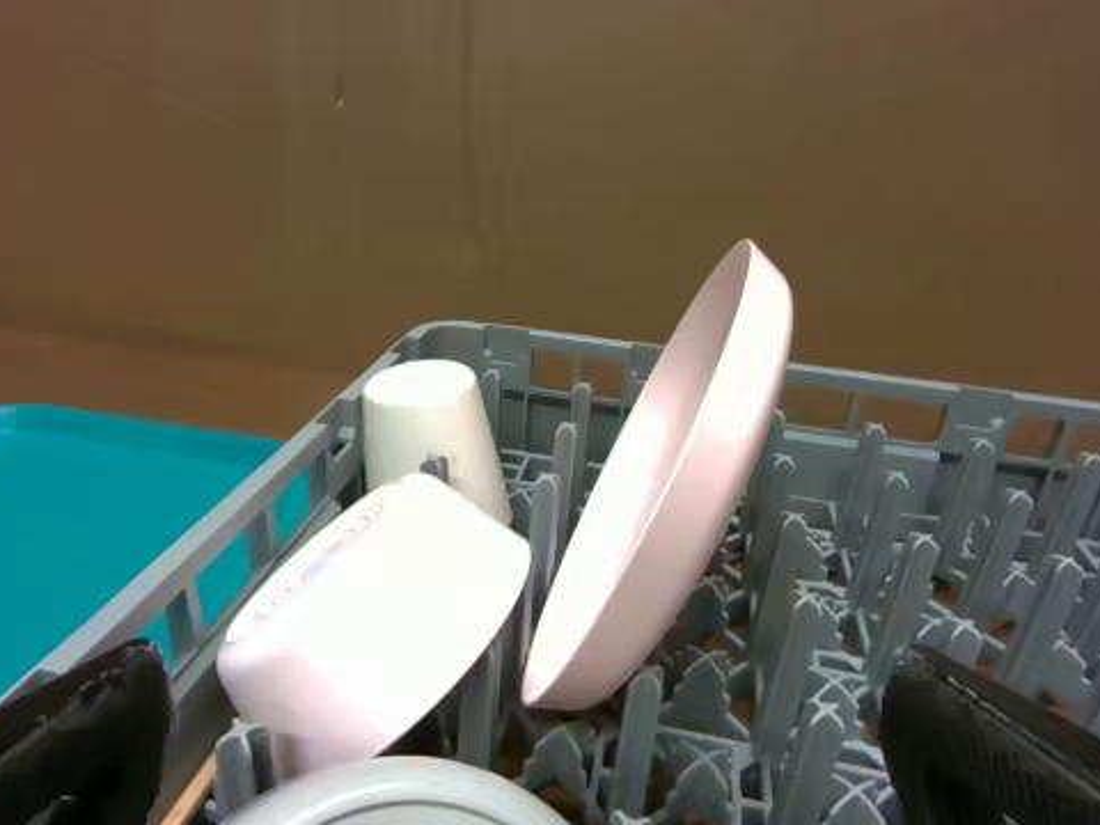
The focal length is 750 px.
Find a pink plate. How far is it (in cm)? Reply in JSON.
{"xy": [679, 466], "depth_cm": 18.6}
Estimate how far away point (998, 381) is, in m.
0.550
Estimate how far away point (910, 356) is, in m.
0.553
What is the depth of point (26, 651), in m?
0.335
